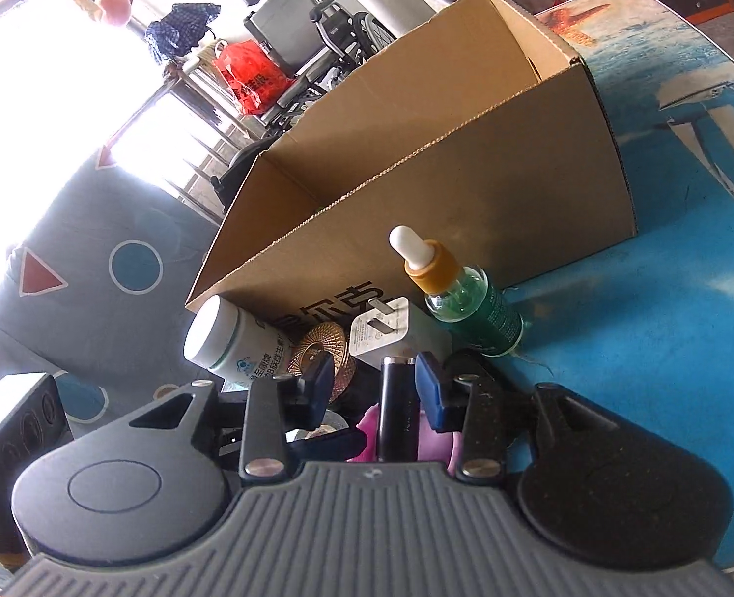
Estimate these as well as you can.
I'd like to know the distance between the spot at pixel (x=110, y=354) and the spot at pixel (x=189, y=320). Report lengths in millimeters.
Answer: 354 mm.
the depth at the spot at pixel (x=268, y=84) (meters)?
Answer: 1.222 m.
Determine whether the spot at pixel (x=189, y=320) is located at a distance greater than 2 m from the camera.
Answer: Nope.
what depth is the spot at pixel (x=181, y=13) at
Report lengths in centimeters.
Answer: 101.7 cm.
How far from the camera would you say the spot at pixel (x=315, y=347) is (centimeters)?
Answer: 24.5 cm.
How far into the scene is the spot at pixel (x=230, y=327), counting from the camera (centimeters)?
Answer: 23.4 cm.
